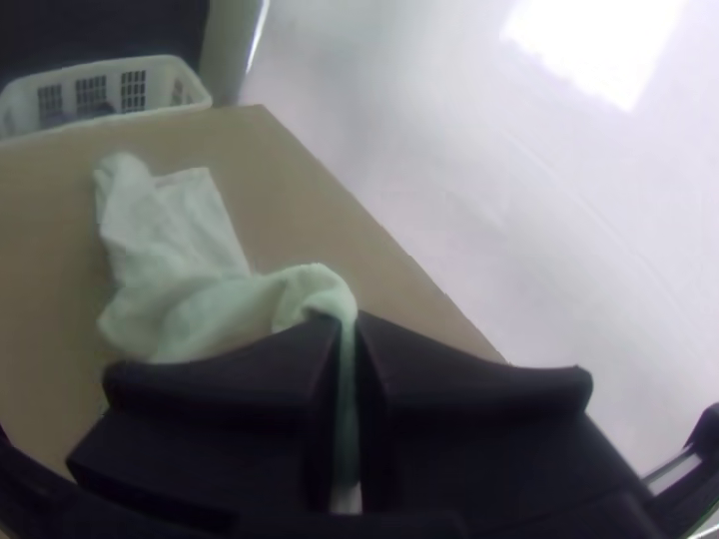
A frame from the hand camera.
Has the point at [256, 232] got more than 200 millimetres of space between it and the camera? yes
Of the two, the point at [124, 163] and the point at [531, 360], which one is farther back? the point at [531, 360]
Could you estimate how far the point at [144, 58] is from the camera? 708 millimetres
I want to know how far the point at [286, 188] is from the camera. 541 millimetres
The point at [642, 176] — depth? 342 millimetres
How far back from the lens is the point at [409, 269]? 517 millimetres
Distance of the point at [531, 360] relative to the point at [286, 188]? 531 millimetres
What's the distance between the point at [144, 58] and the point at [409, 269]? 944 millimetres
